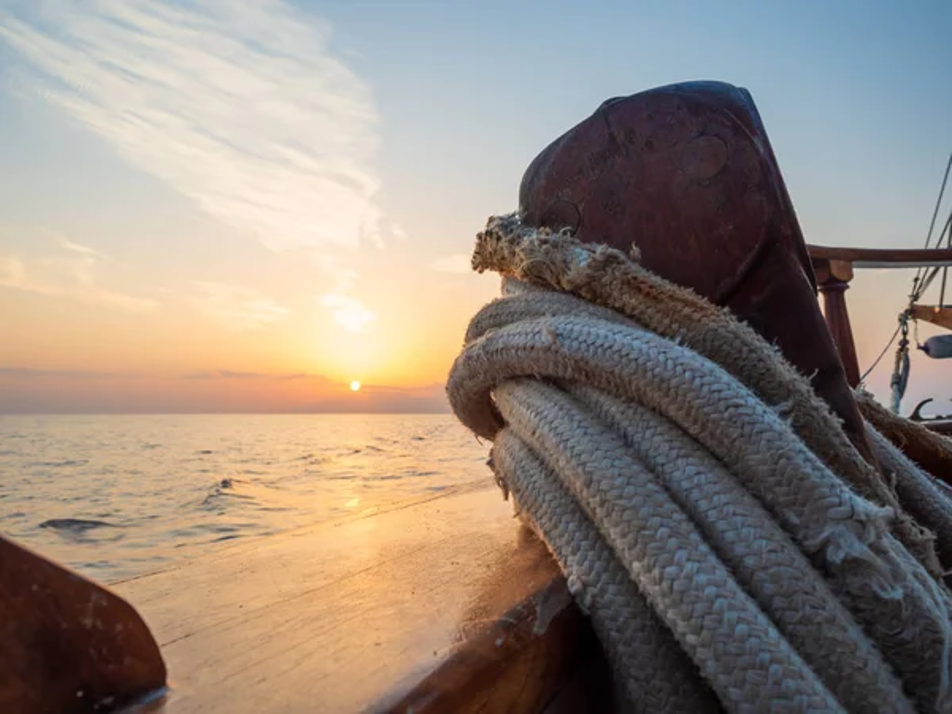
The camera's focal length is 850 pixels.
Q: Camera-to-brown leather cover at (697, 213) range?
A: 679 mm.
